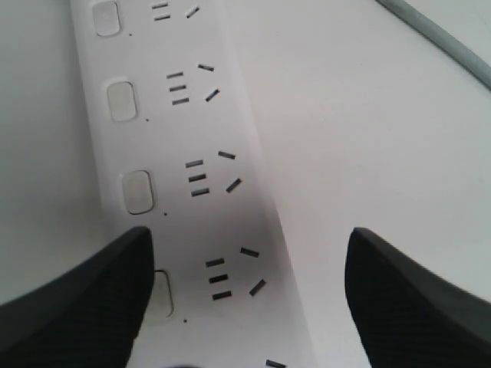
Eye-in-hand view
how far should the hand go to the side and up or down to be in front of the power strip @ (176, 142) 31 millimeters left and 27 millimeters up.
Can you tell how far the power strip @ (176, 142) is from the camera? Looks like 165 millimeters.
